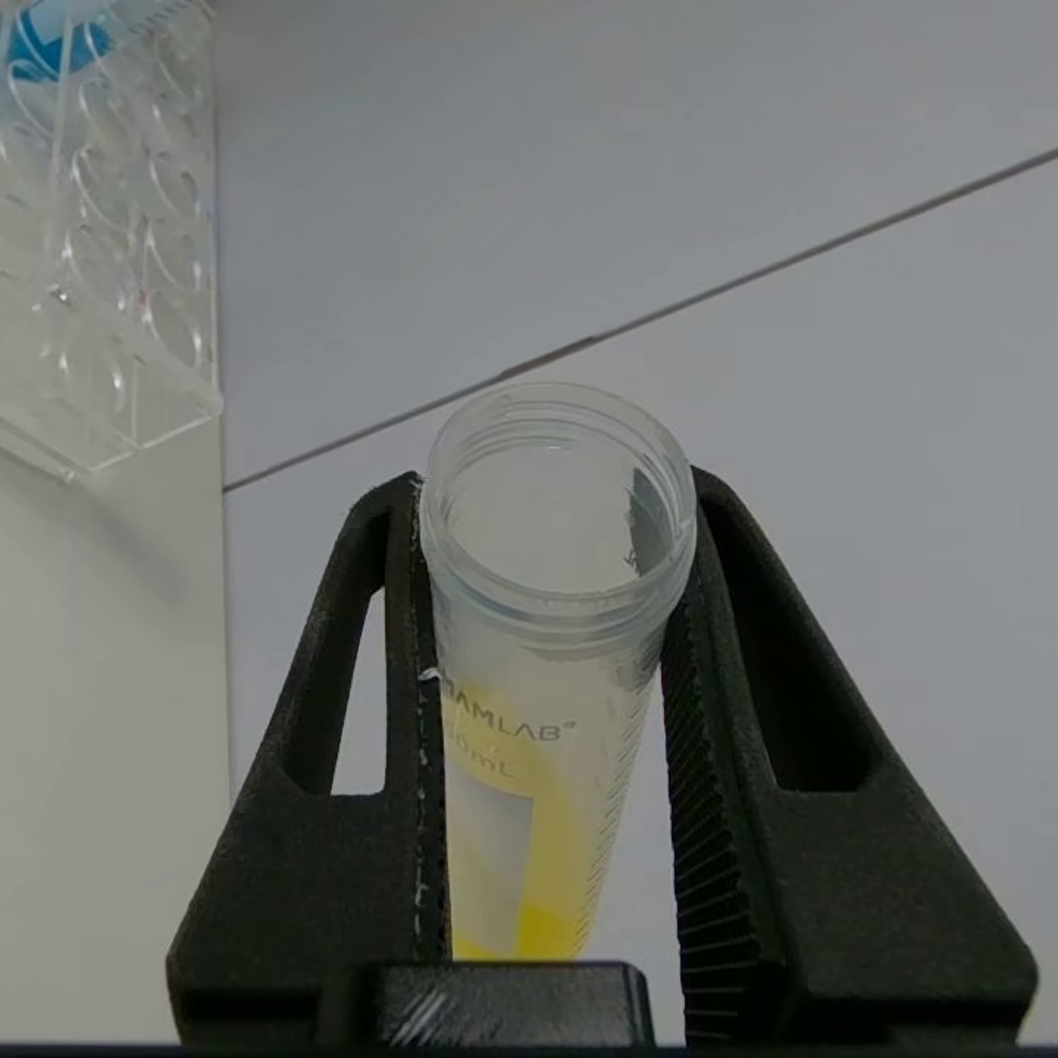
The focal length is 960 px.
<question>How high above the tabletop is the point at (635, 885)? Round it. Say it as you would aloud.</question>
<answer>Seventeen centimetres</answer>
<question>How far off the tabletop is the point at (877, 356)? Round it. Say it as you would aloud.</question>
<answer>Thirty centimetres</answer>
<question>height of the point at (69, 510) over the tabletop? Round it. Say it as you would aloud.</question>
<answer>Zero centimetres</answer>
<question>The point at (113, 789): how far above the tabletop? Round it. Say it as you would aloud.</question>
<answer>Zero centimetres</answer>
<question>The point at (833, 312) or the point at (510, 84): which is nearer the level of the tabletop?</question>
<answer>The point at (510, 84)</answer>
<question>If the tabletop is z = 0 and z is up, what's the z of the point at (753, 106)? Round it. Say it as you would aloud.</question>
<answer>Twenty-nine centimetres</answer>
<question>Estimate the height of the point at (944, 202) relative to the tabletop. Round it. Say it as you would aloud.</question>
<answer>Thirty-four centimetres</answer>
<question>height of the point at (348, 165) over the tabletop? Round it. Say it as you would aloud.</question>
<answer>Nine centimetres</answer>
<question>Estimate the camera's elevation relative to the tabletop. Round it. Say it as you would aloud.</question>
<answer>Twenty-five centimetres</answer>
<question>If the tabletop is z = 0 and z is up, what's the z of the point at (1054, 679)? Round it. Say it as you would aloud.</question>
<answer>Thirty-one centimetres</answer>
